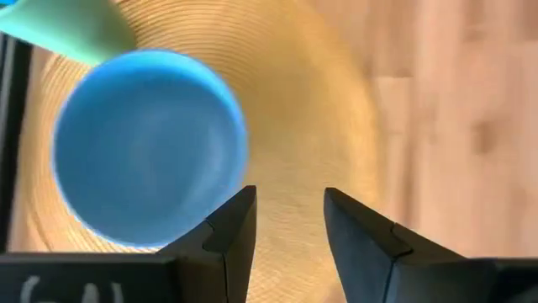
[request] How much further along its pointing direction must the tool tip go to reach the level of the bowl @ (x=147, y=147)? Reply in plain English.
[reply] 141 mm forward.
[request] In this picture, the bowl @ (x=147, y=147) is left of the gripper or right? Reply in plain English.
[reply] left
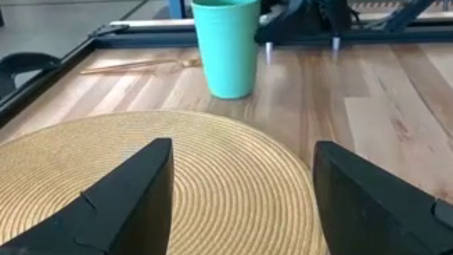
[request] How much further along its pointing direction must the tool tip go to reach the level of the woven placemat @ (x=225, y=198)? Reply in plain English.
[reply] 228 mm forward.
